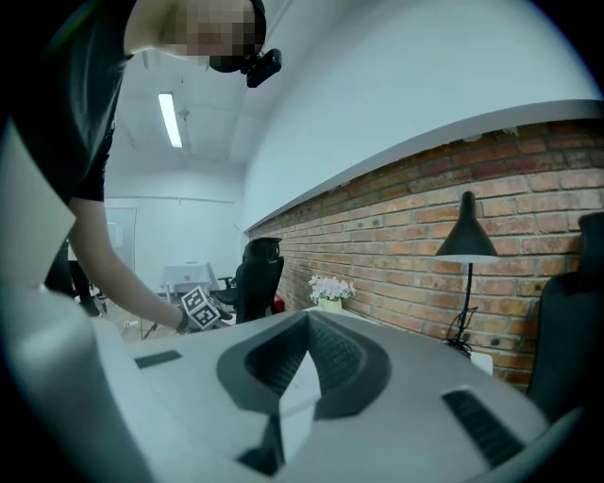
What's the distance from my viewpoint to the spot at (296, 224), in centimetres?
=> The depth is 123.9 centimetres.
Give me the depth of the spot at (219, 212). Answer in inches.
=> Roughly 115.7 inches from the viewpoint.
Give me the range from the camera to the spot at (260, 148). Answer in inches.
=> Depth: 78.8 inches.
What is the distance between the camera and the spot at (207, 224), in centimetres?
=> The spot at (207, 224) sits about 278.4 centimetres away.
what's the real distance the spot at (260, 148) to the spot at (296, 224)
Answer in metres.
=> About 1.664 metres, straight-line.
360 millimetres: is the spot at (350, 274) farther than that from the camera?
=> yep
